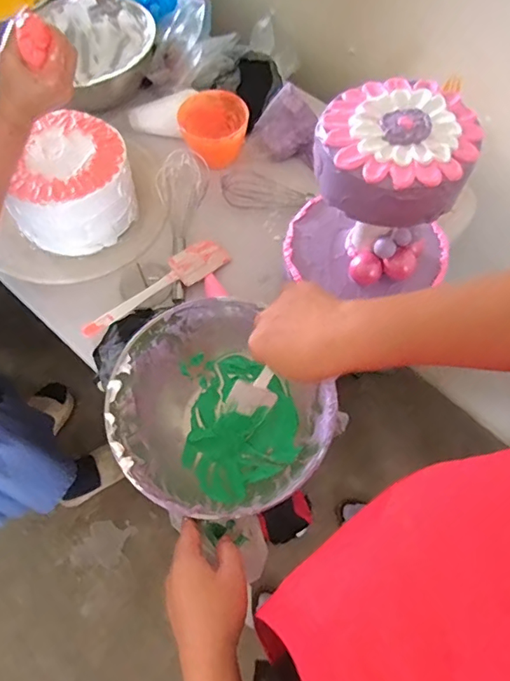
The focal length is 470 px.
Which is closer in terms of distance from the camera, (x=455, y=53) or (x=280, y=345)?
(x=280, y=345)

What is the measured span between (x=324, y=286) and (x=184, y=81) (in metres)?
0.469

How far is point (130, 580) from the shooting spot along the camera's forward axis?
47.35 inches

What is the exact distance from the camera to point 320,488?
1.267 meters

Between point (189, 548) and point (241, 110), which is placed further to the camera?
point (241, 110)

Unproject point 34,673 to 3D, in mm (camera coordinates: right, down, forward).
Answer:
(-528, 794, 1134)

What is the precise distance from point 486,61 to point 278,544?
1.091 m

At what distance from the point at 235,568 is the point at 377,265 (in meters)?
0.362

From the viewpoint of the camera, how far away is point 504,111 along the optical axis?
71.1 centimetres

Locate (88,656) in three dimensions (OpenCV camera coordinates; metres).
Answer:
(-0.404, 0.763, 1.147)

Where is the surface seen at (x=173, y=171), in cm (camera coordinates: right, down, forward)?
(-12.4, -25.9, 72.7)

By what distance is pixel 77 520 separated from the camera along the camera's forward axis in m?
1.243

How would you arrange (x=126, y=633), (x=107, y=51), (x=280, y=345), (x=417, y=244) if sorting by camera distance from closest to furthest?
(x=280, y=345) → (x=417, y=244) → (x=107, y=51) → (x=126, y=633)

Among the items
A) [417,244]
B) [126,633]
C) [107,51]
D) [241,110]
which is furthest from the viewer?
[126,633]

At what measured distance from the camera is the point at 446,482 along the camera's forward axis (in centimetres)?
30.3

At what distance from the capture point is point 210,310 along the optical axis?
0.574m

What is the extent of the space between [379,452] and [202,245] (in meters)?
0.863

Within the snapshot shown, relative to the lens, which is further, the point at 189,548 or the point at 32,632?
the point at 32,632

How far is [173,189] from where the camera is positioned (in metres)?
0.722

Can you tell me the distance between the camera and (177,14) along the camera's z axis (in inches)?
30.87

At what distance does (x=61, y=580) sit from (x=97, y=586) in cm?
9.2

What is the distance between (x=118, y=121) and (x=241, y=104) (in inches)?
8.46

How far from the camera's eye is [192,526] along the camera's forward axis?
449mm
